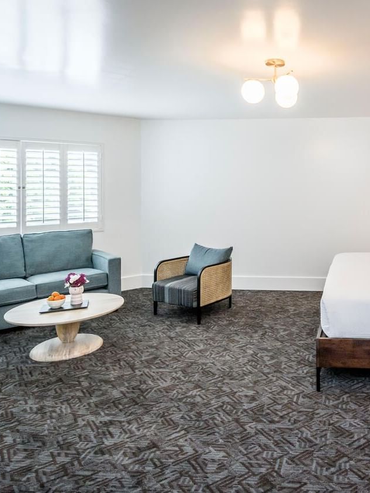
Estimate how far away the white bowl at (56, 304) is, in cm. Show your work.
Edge pixels: (46, 302), (65, 301)
Real span: about 18.0 cm
Apparent span = sqrt((65 - 46)^2 + (302 - 301)^2) = 19 px
Focal length: about 430 px
Depth = focal length * real span / apparent span = 430 * 18.0 / 19 = 407.4 cm
